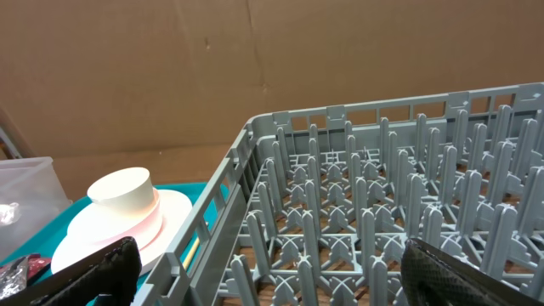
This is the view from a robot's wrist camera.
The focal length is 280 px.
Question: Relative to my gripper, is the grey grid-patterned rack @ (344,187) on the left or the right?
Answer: right

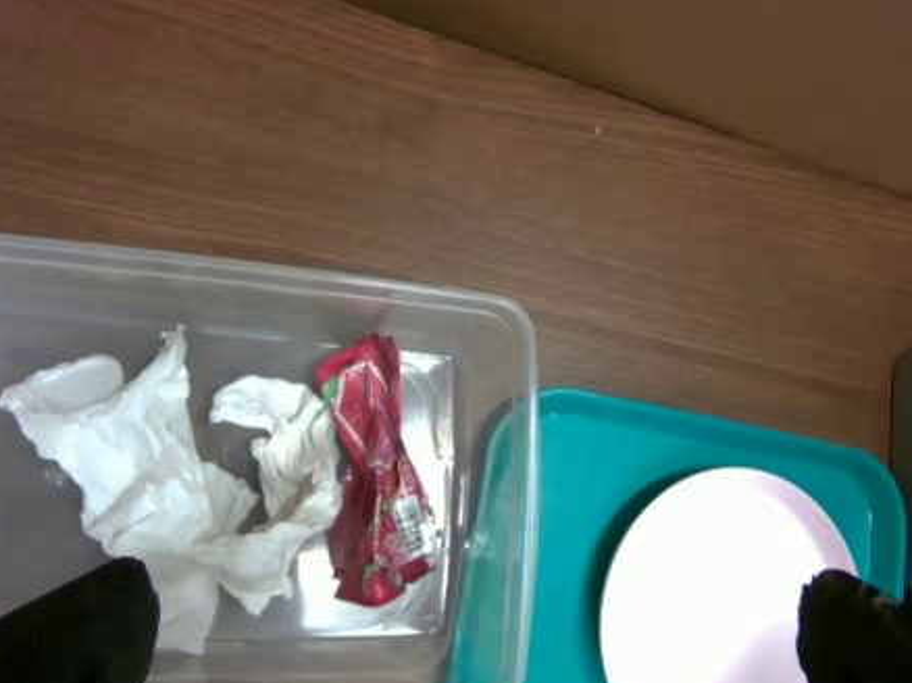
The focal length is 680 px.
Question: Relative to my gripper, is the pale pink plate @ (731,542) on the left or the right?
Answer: right

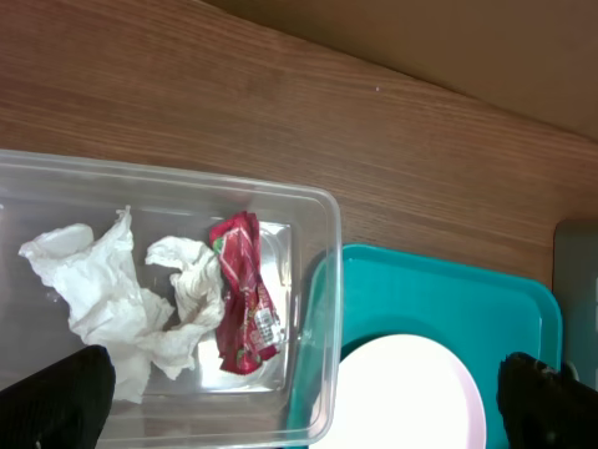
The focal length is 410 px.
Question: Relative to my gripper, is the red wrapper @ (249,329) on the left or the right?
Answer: left

